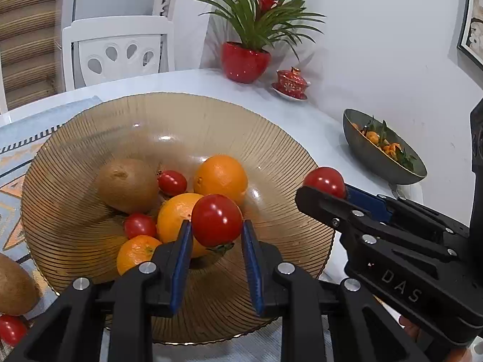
Hmm, which would you say is smaller in real life, the kiwi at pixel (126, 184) or the tomato at pixel (216, 218)?
The tomato.
Compared with the kiwi, is the tomato at pixel (216, 218) further right or left in the photo?
Right.
If the robot picked up the amber bowl at pixel (75, 235), would it need to carry it left or right to reach the tomato at pixel (216, 218)?
Right.
camera-relative depth of the amber bowl at pixel (75, 235) versus the tomato at pixel (216, 218): closer or farther?
Farther.
When the kiwi is moved to the dark dish at pixel (369, 153), does it go right or left in the photo?
Right.
To get the dark dish at pixel (369, 153) over to the amber bowl at pixel (75, 235), would it have to move closer to the camera or farther from the camera?
Closer.
